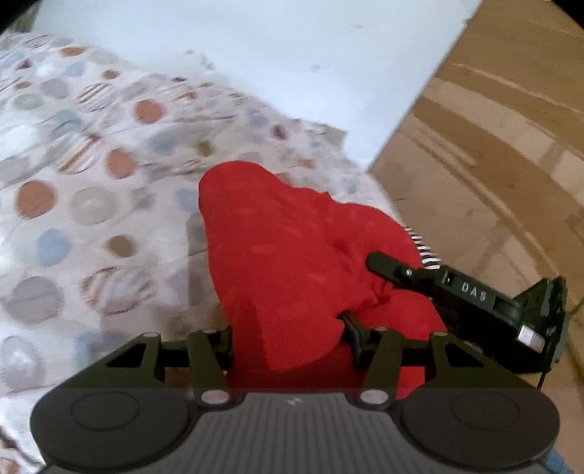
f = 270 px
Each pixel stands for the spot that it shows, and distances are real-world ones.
From the spot at 318,92, how far is the spot at 171,150?
=> 110.0cm
Say which is more distant from the camera: the spot at 318,92 or the spot at 160,101.
=> the spot at 318,92
The spot at 283,97: more than 200cm from the lens or not?
=> no
Compared with the spot at 434,136, is the spot at 171,150 closer to the camera?
=> yes
